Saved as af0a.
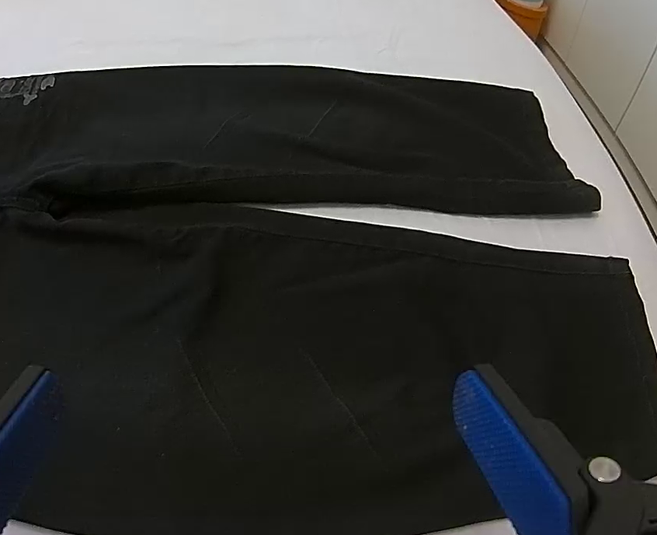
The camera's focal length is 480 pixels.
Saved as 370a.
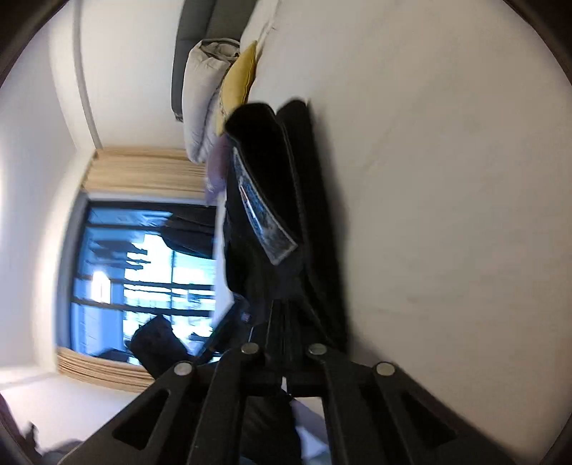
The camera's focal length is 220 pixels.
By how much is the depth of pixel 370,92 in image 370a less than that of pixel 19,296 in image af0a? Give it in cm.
15.4 cm
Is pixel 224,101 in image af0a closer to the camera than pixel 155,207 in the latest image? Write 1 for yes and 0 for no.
1
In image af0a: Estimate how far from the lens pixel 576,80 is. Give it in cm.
about 165.4 cm
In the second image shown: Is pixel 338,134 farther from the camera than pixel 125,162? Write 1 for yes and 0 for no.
0
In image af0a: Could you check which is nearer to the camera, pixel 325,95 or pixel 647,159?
pixel 325,95
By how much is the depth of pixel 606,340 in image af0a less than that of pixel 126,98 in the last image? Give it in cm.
130.6 cm
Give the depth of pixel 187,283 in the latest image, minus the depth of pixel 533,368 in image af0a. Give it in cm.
241.6 cm
